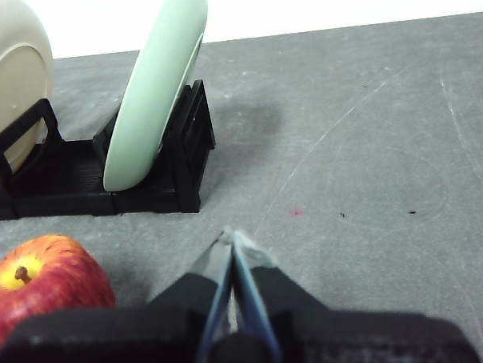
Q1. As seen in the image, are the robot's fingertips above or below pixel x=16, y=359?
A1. Above

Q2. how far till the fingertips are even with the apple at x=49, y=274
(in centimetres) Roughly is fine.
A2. Around 5 centimetres

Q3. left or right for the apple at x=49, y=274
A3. Left

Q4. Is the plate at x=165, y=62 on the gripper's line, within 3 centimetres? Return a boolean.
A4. False

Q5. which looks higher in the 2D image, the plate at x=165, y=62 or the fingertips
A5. The plate at x=165, y=62

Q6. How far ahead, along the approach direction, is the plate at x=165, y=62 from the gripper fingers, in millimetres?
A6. Around 126 millimetres

